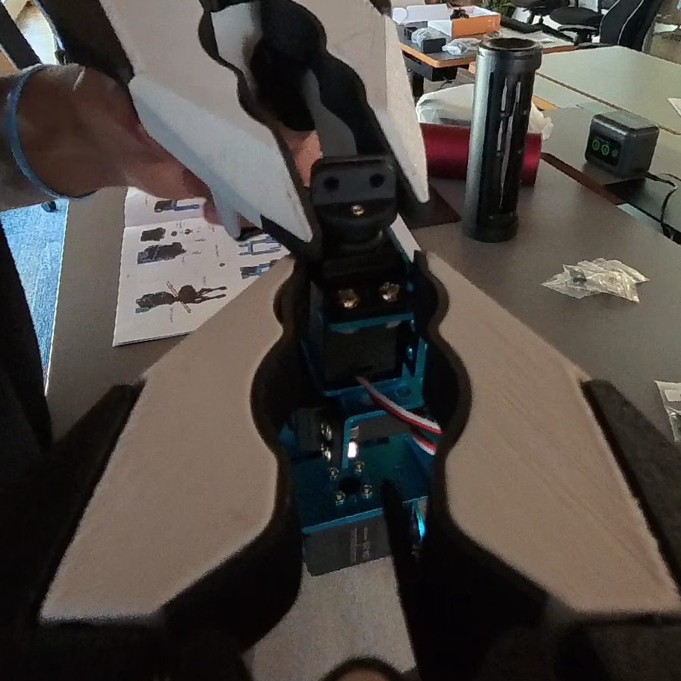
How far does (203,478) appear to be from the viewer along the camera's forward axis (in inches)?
3.12

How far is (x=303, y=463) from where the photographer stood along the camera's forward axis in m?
0.194

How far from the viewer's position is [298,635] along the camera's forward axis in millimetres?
294

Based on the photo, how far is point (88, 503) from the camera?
0.252 ft

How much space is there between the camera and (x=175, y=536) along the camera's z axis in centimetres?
7.2

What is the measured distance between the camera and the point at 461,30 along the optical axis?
10.158ft

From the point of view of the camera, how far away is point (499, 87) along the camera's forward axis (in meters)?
0.512

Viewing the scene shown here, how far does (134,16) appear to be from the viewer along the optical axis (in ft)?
0.526

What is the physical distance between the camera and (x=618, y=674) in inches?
2.25
